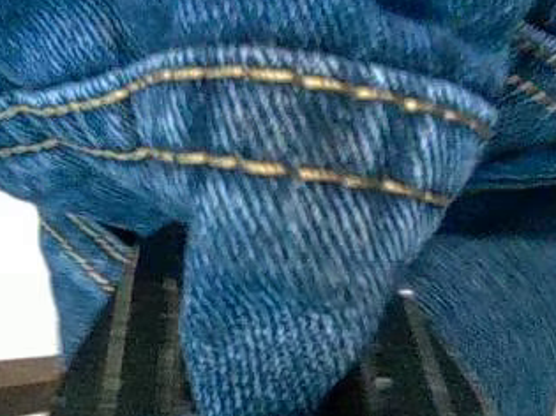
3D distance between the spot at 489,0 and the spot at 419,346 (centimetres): 3.7
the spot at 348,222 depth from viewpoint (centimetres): 6.8
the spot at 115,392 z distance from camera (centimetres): 6.7
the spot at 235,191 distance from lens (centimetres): 6.6
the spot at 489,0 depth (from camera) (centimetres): 7.7
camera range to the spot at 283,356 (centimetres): 6.7
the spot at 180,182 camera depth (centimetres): 6.9
